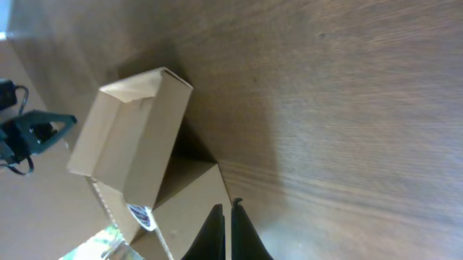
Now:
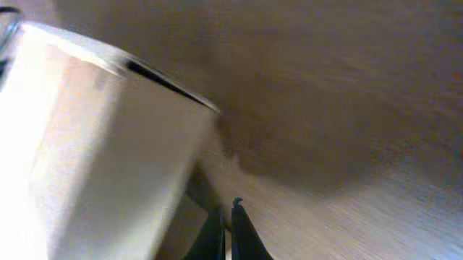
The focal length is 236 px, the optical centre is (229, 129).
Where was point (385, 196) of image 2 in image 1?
[246, 98]
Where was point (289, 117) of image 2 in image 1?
[218, 85]
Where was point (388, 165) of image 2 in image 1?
[242, 87]
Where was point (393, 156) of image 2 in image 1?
[242, 84]
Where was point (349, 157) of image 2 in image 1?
[235, 90]
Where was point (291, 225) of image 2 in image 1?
[233, 134]
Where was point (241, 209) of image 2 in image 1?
on the gripper
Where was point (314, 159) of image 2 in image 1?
[228, 97]
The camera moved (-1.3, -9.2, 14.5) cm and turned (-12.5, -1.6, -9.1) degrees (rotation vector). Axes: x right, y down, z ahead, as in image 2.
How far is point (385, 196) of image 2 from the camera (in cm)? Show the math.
Match in image 1: (246, 98)
Lens distortion: small
With the camera's turn undone = (246, 98) rotated by (12.5, 1.6, 9.1) degrees = (263, 47)
Parallax in y = 47 - 196 = -149 px
Pixels from centre = 47 - 129 = -82 px
Depth = (focal length · move down - pixels from centre · move ahead) / parallax = (236 · (-9.2) - (-82) · 14.5) / (-149) = (-2171.2 - (-1189)) / (-149) = -982.2 / (-149) = 6.6 cm
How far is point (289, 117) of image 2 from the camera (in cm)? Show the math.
Match in image 1: (218, 85)
Lens distortion: small
With the camera's turn undone = (218, 85) rotated by (12.5, 1.6, 9.1) degrees = (236, 28)
Parallax in y = 28 - 117 = -89 px
Pixels from centre = 28 - 129 = -101 px
Depth = (focal length · move down - pixels from centre · move ahead) / parallax = (236 · (-9.2) - (-101) · 14.5) / (-89) = (-2171.2 - (-1464.5)) / (-89) = -706.7 / (-89) = 7.9 cm
